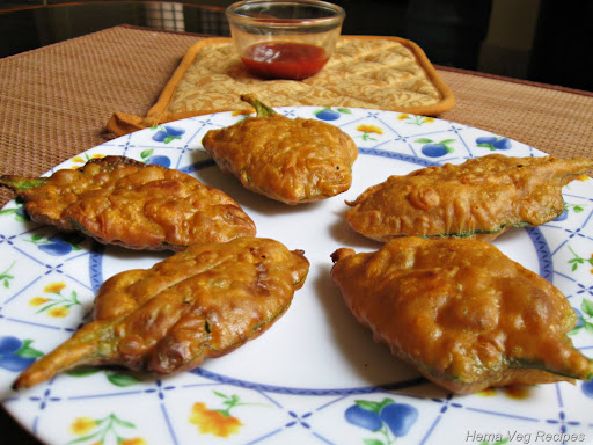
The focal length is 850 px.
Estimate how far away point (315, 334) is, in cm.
34.8
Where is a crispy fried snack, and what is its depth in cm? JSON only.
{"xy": [182, 309], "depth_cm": 32.3}
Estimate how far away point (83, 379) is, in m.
0.316
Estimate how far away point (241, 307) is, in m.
0.327
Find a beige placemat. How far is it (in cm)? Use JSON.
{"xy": [326, 88], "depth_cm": 55.3}
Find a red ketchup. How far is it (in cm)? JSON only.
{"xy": [285, 59], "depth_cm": 56.0}
